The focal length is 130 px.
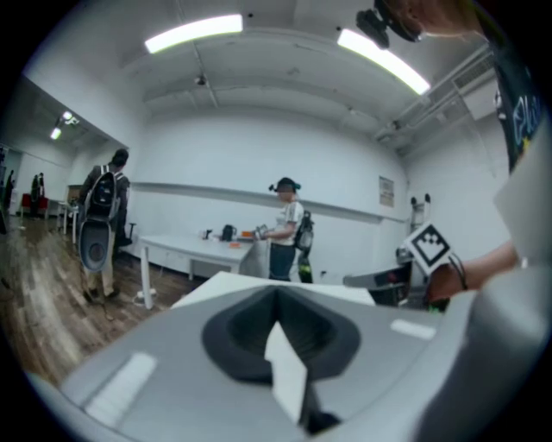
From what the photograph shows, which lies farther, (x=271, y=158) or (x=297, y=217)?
(x=271, y=158)

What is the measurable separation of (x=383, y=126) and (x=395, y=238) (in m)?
2.19

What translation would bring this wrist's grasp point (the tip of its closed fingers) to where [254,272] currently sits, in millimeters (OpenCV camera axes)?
(-354, 741, 1770)

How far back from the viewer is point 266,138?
1.95 meters

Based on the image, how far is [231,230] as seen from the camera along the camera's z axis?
5.335 feet

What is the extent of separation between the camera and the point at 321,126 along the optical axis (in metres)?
2.04

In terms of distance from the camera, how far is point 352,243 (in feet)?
6.63

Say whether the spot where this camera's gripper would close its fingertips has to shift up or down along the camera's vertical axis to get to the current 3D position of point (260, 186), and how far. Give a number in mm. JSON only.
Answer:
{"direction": "up", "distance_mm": 567}

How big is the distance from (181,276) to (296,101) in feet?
11.71

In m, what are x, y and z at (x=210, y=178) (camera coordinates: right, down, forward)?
(-1.032, -0.657, 1.861)

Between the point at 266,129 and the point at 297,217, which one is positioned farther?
the point at 266,129

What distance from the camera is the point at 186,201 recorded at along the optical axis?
1.89m

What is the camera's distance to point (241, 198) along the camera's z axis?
196.6 cm

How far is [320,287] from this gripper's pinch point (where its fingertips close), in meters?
0.61

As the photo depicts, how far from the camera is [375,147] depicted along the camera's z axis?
211.2 centimetres

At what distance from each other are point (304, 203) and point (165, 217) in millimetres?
2383

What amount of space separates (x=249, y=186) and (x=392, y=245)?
288.7 centimetres

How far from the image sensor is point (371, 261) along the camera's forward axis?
6.695 ft

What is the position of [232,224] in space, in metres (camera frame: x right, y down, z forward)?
(-0.682, 0.060, 1.940)

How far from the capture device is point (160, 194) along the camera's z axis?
1.85 meters

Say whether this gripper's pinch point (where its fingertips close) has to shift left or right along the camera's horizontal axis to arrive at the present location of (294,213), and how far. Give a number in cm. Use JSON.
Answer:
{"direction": "right", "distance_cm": 15.0}

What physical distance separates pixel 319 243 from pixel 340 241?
0.37 meters

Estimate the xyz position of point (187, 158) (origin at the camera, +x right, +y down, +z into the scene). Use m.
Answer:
(-1.516, -1.051, 1.838)

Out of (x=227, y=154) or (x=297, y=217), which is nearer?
(x=297, y=217)

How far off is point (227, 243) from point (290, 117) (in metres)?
2.36
